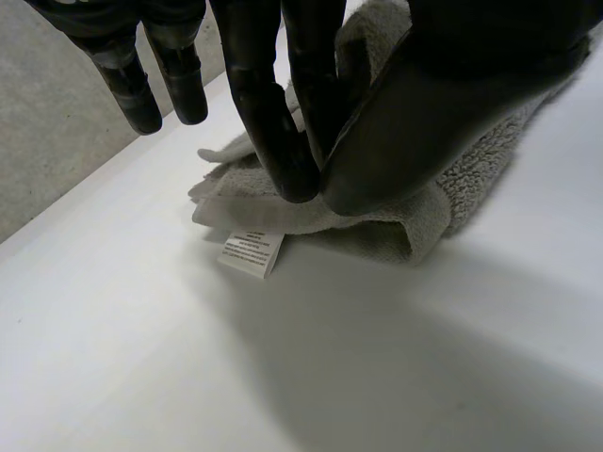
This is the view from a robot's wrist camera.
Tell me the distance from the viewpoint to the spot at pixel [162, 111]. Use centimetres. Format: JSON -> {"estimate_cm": 66}
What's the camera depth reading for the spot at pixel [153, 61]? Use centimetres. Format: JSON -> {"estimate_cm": 63}
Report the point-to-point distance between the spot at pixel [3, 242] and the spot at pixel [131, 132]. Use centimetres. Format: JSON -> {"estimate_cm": 26}
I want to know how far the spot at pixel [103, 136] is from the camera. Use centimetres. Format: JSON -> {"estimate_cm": 61}
